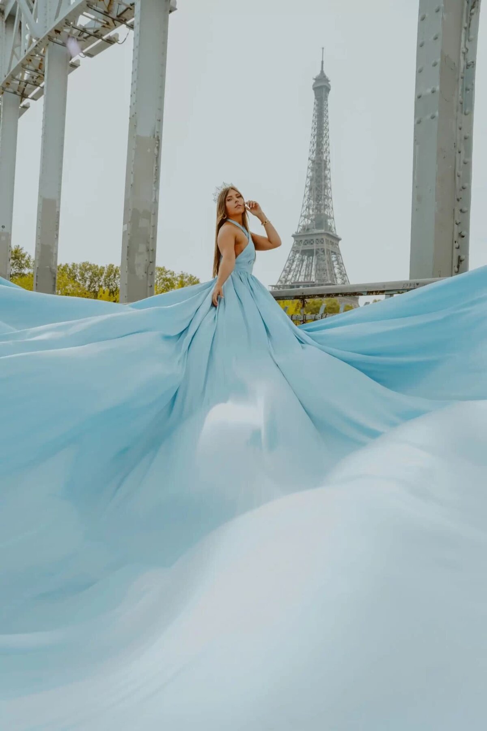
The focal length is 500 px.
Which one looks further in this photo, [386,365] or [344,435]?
[386,365]

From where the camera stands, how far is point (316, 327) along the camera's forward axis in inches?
122

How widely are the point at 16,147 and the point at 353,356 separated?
34.3ft

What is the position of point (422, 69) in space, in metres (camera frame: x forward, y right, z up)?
(3.16, 1.12, 1.86)

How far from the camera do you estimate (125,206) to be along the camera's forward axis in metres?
5.34

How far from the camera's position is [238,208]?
3.19 metres

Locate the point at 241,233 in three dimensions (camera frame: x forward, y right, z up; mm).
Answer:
(3137, -14, 820)

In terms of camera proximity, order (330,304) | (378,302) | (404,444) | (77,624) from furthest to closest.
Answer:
1. (330,304)
2. (378,302)
3. (404,444)
4. (77,624)

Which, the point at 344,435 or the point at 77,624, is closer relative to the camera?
the point at 77,624

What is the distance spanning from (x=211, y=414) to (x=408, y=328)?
1258mm

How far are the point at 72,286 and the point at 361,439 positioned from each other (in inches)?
1018

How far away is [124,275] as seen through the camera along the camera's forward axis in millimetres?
5246

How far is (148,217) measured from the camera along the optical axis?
535 cm

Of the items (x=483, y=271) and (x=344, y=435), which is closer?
(x=344, y=435)

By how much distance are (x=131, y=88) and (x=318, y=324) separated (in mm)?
3771

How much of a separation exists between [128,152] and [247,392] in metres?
4.32

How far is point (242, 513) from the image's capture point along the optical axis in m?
1.25

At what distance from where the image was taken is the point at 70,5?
22.3 ft

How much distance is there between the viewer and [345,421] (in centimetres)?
190

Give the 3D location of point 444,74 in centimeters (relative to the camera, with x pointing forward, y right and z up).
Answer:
(307, 122, 177)

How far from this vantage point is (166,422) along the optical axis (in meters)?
1.88

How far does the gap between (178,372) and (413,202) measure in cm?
201

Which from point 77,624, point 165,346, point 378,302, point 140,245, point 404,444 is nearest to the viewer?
point 77,624
